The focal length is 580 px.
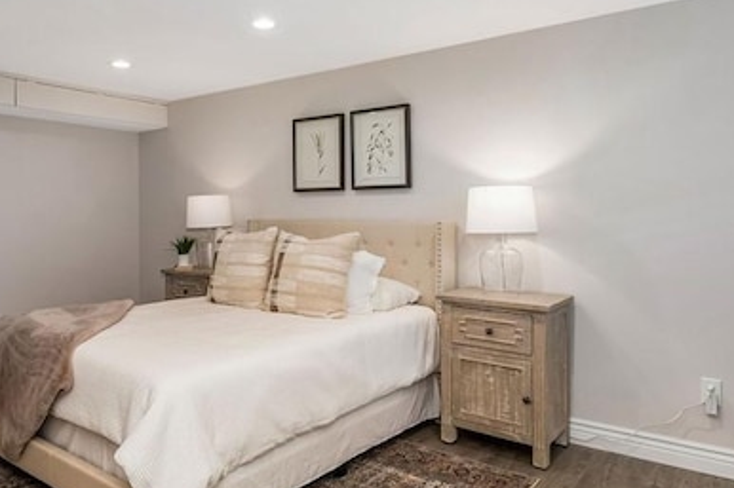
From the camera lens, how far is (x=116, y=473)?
2.02 metres

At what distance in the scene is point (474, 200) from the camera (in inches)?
125

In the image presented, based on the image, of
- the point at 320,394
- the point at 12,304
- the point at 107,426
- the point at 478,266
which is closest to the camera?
the point at 107,426

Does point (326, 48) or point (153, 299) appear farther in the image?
point (153, 299)

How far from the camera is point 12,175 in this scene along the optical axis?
4422 mm

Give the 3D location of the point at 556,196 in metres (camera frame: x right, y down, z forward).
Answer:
(1.01, -0.26, 3.28)

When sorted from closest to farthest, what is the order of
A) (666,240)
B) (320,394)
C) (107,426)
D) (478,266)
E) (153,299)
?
(107,426) < (320,394) < (666,240) < (478,266) < (153,299)

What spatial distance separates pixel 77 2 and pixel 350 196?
6.78 ft

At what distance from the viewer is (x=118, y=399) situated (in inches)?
79.5

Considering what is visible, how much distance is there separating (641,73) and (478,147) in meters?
0.90

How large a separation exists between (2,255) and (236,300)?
7.64 feet

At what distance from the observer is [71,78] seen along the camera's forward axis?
4.07m

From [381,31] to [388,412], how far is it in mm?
2088

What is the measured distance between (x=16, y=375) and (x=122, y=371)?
76 centimetres

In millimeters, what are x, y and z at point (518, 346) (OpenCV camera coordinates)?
(735, 511, 2955)

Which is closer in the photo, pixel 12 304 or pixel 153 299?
pixel 12 304

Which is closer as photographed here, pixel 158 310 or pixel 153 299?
pixel 158 310

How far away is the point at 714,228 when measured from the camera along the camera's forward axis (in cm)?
288

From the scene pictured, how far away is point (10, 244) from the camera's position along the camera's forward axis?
14.5 ft

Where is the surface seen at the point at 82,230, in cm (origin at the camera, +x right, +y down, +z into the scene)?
(-258, -12, 497)

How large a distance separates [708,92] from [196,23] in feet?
8.31

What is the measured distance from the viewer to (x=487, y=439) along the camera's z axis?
327cm

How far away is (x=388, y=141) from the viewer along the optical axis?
12.5 ft
